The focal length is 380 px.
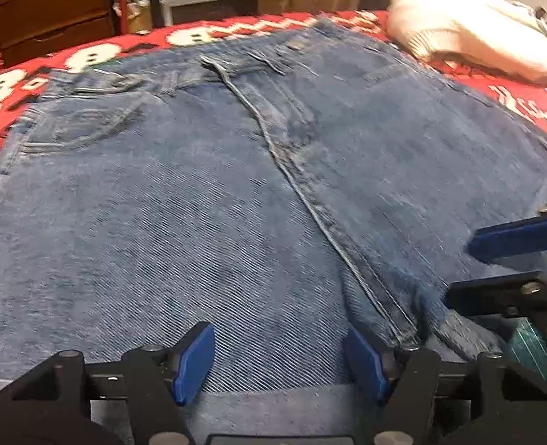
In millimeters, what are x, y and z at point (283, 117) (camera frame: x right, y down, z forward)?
(7, -77, 272)

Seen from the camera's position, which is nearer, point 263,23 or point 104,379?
point 104,379

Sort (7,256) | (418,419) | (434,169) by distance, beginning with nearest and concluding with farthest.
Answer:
(418,419), (7,256), (434,169)

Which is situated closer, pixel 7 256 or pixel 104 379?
pixel 104 379

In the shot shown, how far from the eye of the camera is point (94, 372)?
9.1 cm

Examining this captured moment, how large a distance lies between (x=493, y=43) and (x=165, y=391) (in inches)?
18.38

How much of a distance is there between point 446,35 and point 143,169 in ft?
1.196

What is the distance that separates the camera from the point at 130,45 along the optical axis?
40.9cm

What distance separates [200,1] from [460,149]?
60.25 inches

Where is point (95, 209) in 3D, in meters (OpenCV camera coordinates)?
(-0.108, -0.009, 0.215)

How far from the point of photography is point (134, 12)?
3.788 ft

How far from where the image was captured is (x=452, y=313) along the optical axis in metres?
0.146

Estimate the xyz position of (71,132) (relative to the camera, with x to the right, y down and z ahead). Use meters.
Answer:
(-0.159, -0.073, 0.265)

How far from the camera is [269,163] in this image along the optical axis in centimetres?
23.9

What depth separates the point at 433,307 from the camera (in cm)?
15.1

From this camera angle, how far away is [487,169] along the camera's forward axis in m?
0.252

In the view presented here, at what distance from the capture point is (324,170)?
234mm

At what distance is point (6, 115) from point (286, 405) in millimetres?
379

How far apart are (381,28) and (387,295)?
422 millimetres

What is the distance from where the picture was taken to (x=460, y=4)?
0.373m

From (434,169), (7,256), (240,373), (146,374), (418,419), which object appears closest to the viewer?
(418,419)

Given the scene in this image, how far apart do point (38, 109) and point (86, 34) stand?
1180 millimetres
